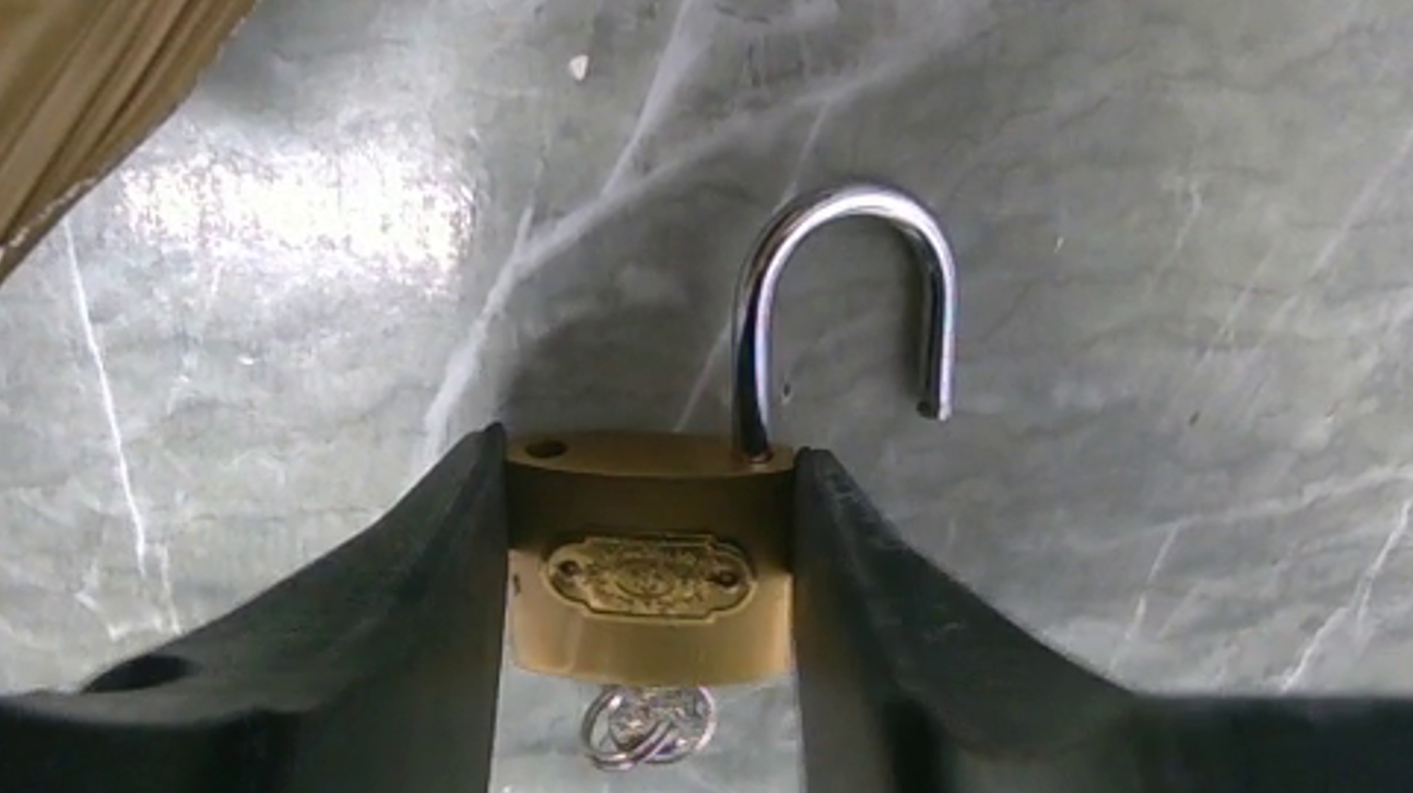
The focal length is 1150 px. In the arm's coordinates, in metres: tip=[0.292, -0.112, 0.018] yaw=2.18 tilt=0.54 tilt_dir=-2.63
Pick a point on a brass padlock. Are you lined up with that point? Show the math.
Brass padlock: at (650, 541)
Where the gripper would land: (664, 467)
Offset right in the image ≈ -0.002 m
Offset up in the image ≈ -0.006 m
Image right, in the arm's axes = (cos(yaw), sin(yaw)) = (cos(2.18), sin(2.18)) = (-0.572, 0.820)
Image up, in the arm's axes = (-sin(yaw), cos(yaw)) = (-0.820, -0.572)
Move = offset right × image right + offset up × image up = -0.002 × (-0.572, 0.820) + (-0.006) × (-0.820, -0.572) = (0.006, 0.002) m
Target = tip + move = (0.292, -0.112) + (0.006, 0.002) = (0.298, -0.110) m
Length of the move = √(0.006² + 0.002²) = 0.006 m
Lined up (within 0.02 m)? 0.006 < 0.02, so yes
